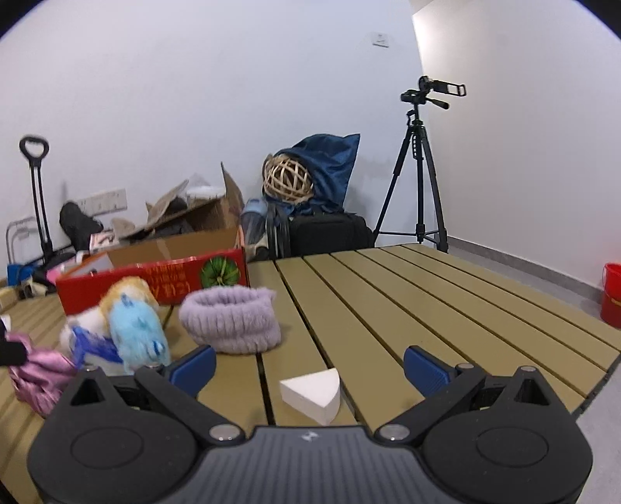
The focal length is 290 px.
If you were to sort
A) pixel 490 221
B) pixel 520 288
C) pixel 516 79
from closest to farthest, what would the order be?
pixel 520 288 → pixel 516 79 → pixel 490 221

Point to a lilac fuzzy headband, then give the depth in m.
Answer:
(230, 321), 0.248 m

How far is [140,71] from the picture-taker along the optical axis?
0.817 meters

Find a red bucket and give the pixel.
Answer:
(613, 294)

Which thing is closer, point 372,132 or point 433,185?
point 433,185

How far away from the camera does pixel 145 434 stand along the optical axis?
50 mm

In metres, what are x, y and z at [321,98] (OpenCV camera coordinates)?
(0.044, -0.772, 1.053)

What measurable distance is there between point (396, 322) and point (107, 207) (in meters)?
1.200

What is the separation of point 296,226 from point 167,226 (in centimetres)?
35.6

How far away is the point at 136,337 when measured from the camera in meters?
0.181

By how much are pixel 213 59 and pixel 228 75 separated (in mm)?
115

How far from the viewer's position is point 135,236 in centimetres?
65.6

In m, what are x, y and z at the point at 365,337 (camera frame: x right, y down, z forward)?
(0.055, 0.059, 0.287)

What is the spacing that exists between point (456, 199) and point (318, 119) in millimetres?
1821

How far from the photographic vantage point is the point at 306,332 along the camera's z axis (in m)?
0.304

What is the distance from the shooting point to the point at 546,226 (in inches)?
59.46

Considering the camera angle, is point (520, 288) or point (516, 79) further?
point (516, 79)

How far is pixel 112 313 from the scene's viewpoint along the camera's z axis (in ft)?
0.644

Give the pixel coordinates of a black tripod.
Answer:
(417,163)

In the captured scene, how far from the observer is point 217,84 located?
0.934 meters
